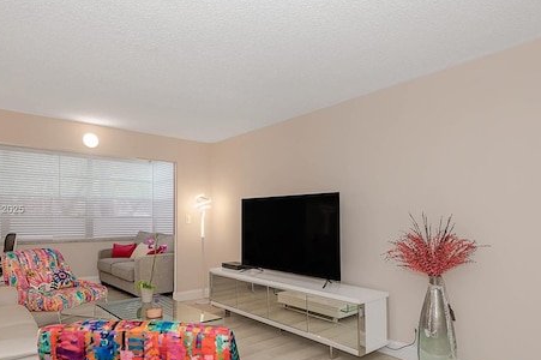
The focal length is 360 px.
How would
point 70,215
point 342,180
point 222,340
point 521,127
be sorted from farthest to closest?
point 70,215 → point 342,180 → point 521,127 → point 222,340

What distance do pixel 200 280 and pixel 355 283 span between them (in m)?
2.71

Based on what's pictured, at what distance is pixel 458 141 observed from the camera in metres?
2.93

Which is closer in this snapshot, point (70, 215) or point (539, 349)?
point (539, 349)

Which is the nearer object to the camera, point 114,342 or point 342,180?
point 114,342

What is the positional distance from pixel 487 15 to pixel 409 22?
444 mm

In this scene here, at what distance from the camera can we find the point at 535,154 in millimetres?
2550

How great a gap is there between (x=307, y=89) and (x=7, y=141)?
10.8 feet

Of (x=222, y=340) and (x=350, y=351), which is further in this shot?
(x=350, y=351)

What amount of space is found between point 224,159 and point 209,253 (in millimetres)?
1489

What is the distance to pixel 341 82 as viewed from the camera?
10.8 ft

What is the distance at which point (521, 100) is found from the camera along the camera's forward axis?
2647 mm

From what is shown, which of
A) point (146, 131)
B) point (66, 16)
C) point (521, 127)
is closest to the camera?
point (66, 16)

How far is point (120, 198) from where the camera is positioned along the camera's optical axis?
699 centimetres

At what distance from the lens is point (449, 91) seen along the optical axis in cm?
303

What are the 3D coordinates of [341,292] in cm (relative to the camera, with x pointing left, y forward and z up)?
(-64, 321, -103)

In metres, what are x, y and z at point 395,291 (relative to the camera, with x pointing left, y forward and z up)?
(-1.12, 3.19, -1.01)

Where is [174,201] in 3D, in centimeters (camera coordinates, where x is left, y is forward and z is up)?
(143, 520, -32)

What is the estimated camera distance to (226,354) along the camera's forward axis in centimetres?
109

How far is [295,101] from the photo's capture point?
3.79 m

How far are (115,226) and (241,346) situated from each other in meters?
4.59

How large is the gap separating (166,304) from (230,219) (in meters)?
1.96

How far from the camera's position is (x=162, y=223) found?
24.5 ft
